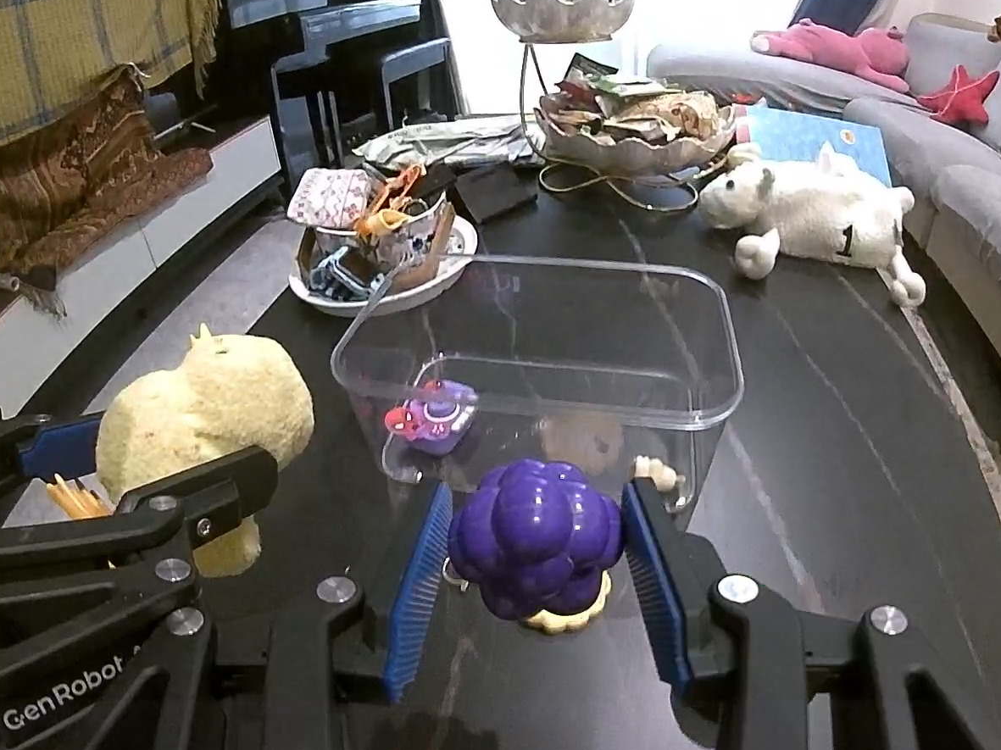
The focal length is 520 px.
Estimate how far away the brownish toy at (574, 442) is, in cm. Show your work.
Actual span ≈ 4.5 cm
Opposite edges: (539, 441), (622, 445)
Apparent span = √((622 − 539)² + (445 − 441)²) = 83 px
Depth = focal length × actual span ÷ apparent span = 520 × 4.5 ÷ 83 = 28.2 cm
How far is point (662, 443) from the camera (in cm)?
26.8
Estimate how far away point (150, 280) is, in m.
1.122
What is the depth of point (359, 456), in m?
0.359
